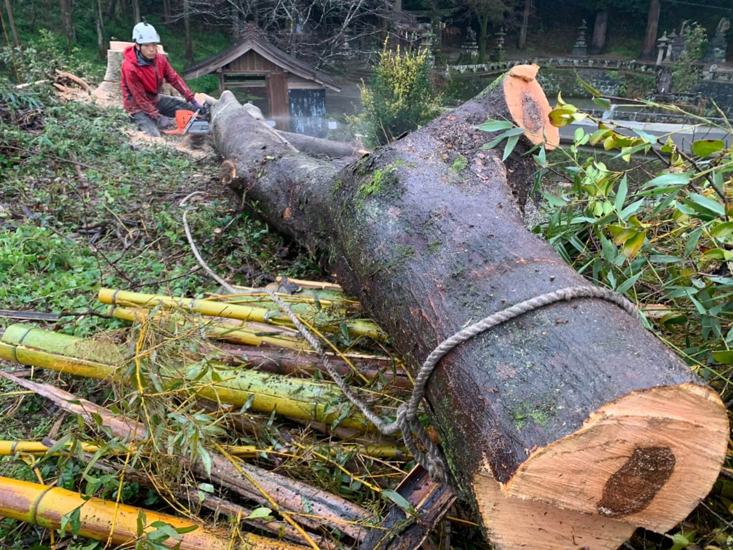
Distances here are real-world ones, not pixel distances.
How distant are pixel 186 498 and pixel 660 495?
139cm

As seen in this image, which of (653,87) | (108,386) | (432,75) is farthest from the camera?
(653,87)

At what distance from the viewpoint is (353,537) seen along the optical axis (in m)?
1.52

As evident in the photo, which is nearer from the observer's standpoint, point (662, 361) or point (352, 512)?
point (662, 361)

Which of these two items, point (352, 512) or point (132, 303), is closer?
point (352, 512)

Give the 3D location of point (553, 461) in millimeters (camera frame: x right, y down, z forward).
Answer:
(388, 387, 1016)

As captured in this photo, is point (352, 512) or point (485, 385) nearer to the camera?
point (485, 385)

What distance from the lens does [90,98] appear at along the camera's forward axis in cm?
795

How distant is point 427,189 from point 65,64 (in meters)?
9.69

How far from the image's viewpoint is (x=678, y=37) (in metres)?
19.9

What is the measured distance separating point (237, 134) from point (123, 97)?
4.28 m

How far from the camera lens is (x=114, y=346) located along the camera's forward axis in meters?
2.09

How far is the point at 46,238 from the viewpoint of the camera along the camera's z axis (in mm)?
3606

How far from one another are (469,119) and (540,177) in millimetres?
418

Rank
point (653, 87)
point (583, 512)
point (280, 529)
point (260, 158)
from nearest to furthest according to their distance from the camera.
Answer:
point (583, 512), point (280, 529), point (260, 158), point (653, 87)

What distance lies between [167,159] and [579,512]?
5964 millimetres

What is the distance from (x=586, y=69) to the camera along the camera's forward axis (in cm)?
2110

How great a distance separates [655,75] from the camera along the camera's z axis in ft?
62.7

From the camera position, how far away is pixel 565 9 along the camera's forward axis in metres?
24.7

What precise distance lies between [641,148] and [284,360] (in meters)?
1.54

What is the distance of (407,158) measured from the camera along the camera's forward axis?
2.00m

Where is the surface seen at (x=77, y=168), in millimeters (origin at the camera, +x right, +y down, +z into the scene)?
(-2961, -1089, 4998)

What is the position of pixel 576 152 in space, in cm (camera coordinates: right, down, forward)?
(87, -51, 202)
